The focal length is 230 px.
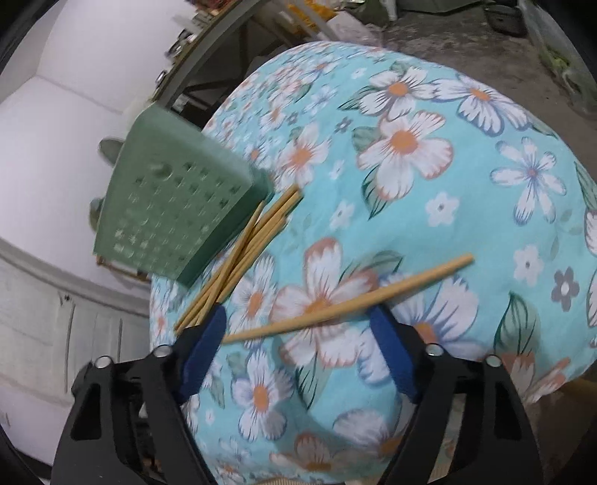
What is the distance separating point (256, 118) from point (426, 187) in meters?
0.27

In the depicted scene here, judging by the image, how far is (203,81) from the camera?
4.226 ft

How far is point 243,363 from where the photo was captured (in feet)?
0.51

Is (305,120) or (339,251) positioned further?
(305,120)

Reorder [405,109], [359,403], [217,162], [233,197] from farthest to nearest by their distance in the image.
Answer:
[233,197]
[217,162]
[405,109]
[359,403]

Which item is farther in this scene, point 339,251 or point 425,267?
point 339,251

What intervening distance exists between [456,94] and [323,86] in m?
0.15

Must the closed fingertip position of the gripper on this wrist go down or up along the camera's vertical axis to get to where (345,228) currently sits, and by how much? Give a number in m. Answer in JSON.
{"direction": "up", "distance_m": 0.047}

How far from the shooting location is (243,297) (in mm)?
182

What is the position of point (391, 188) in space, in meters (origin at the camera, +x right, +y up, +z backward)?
(0.054, 0.033, -0.119)

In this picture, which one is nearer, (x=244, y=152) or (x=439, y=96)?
(x=439, y=96)

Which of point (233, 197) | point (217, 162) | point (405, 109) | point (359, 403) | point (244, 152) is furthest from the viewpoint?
point (244, 152)

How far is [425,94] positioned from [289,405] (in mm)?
226

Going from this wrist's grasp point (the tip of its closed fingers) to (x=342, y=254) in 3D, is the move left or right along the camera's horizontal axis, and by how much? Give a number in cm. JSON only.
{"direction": "right", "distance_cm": 2.5}

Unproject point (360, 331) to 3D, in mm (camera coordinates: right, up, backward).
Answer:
(33, -43, -107)

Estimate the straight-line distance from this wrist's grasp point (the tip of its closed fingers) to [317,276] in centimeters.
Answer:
2.3

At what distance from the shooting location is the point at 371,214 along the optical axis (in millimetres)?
123

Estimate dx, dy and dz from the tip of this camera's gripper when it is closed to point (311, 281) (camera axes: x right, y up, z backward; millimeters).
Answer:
(8, 15, -9)

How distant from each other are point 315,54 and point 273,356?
39.5cm

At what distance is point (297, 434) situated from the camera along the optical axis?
0.10 m

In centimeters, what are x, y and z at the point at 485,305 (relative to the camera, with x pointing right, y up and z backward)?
(8.0, -2.5, -7.0)

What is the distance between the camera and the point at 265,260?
0.582 ft

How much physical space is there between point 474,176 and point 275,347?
156 millimetres

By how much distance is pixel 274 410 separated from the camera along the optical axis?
0.401ft

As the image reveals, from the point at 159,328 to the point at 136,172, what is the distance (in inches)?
10.66

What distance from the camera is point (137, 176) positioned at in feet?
0.50

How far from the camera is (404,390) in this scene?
2.58 inches
